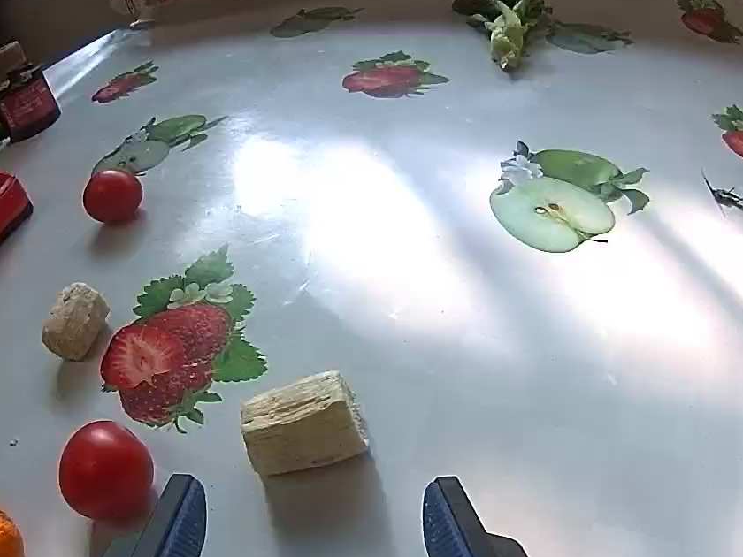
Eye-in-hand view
Input: Give your best guess for how wide the block at (308, 423) is. Give it in cm. Number only.
Output: 3.6
Input: Work out how far the red tomato at (107, 467) is from the camera's viewpoint. Give it in cm. Number only.
Output: 15.9
Input: I want to know how far the block at (308, 423) is from the camera. Give it in cm. Number only.
Output: 15.9
